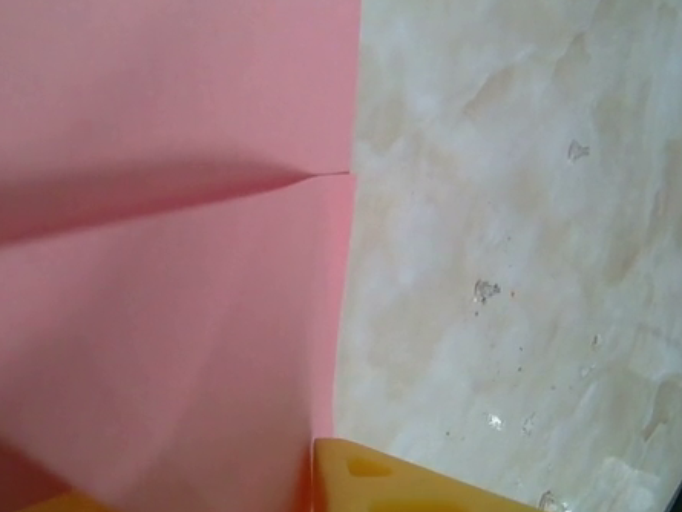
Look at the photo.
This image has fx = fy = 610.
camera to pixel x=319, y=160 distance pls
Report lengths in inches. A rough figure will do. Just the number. 4
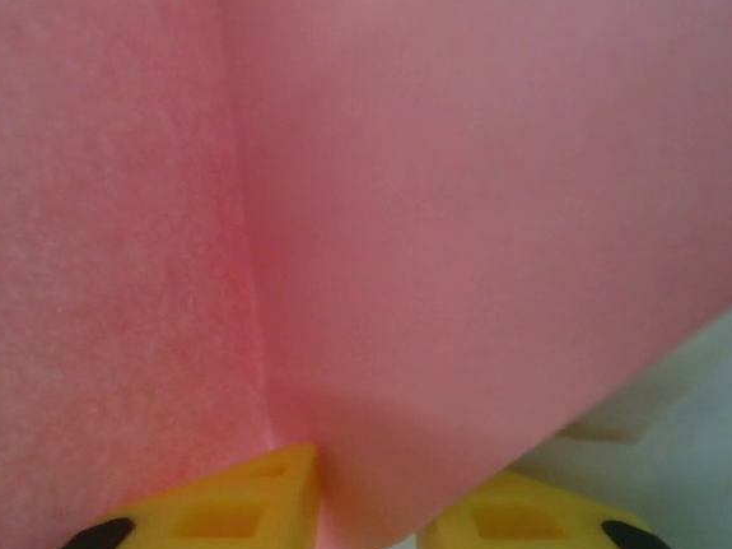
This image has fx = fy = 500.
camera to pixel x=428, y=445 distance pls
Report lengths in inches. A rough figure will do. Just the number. 3
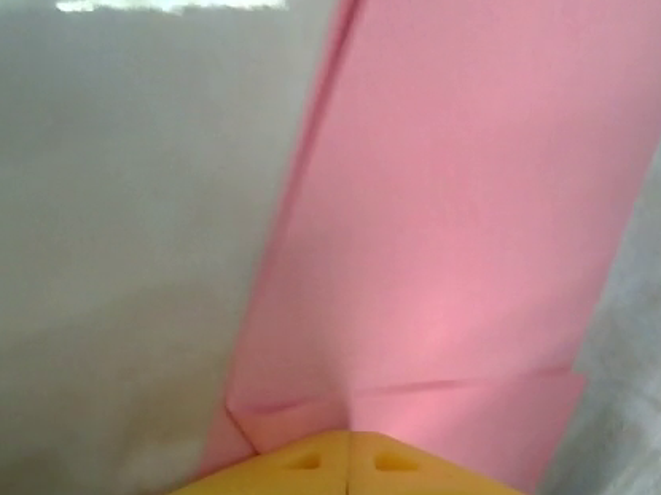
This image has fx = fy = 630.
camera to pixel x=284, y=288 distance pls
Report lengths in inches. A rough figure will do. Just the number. 3
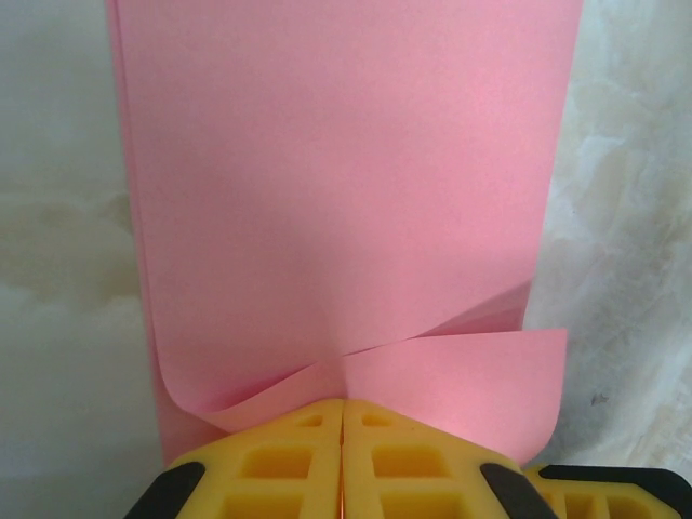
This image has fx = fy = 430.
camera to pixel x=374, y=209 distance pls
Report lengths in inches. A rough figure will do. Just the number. 3
